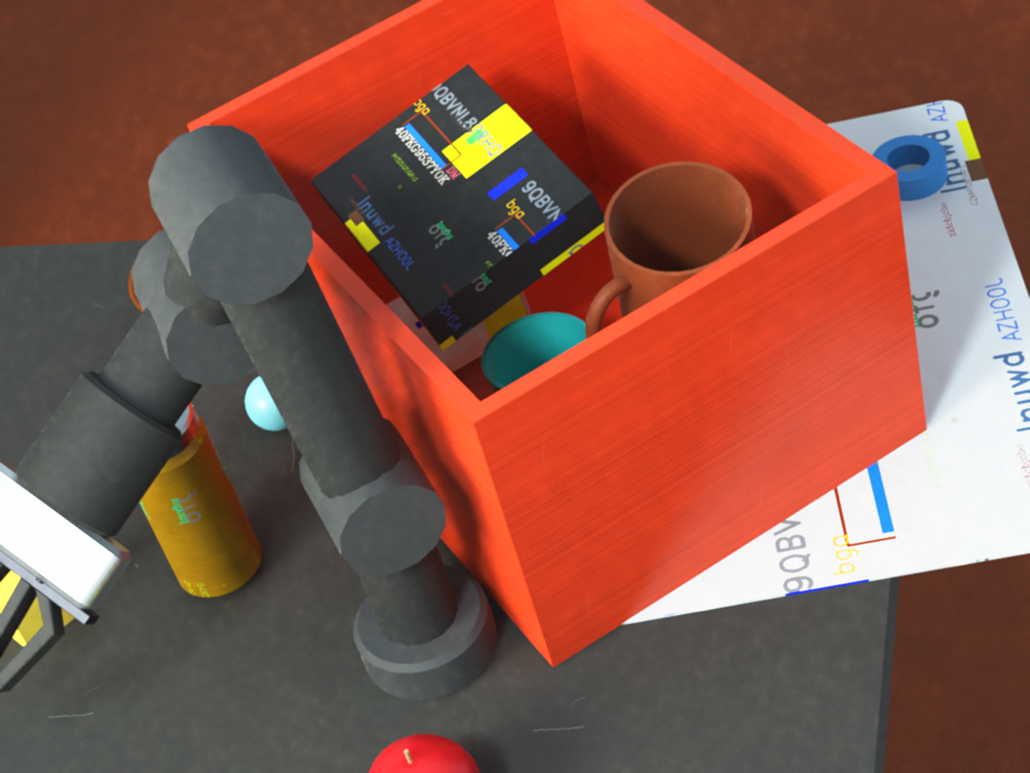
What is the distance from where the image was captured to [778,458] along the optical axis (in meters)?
1.306

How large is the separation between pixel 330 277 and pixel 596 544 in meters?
0.233

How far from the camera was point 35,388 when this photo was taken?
1613 millimetres

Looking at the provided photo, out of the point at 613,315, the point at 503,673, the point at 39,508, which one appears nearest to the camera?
the point at 39,508

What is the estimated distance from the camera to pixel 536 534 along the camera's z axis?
122.4cm

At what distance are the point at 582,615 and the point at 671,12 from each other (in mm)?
1914

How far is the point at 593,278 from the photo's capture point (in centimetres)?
155.3

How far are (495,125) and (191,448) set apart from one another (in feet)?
0.993

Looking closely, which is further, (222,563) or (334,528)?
(222,563)

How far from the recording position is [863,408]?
4.347 ft

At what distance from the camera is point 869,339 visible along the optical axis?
4.239 ft

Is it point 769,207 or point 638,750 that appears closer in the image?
point 638,750

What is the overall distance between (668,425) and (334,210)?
320 millimetres

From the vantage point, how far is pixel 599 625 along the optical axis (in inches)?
51.14

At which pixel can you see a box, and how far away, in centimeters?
[459,205], 137.5 centimeters

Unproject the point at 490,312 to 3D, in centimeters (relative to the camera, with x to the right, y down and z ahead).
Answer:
(-1.6, -4.9, 135.7)

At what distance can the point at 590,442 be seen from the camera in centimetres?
120.7

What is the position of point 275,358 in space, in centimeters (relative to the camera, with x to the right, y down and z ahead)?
(-13.0, -1.5, 111.8)
